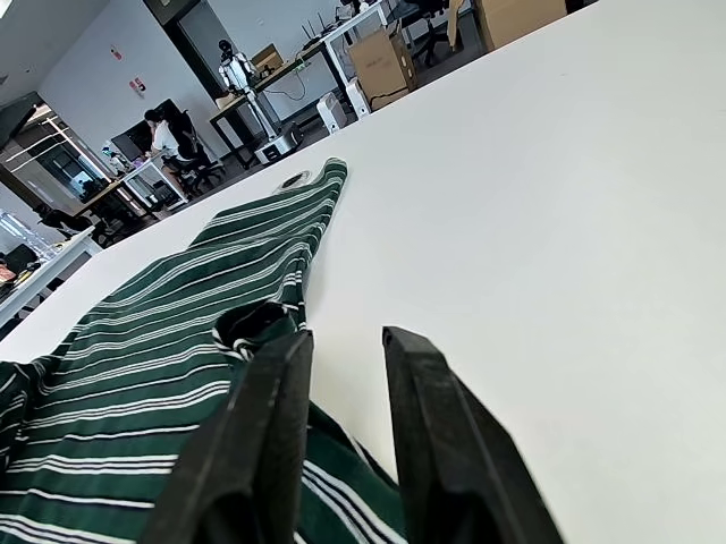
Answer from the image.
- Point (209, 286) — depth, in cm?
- 32.0 cm.
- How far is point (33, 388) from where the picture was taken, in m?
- 0.323 m.
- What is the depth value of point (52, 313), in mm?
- 571 mm.
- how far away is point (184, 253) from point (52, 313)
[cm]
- 35.9 cm.
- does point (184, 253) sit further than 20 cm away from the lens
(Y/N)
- Y.
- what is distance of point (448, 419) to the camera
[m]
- 0.063 m.
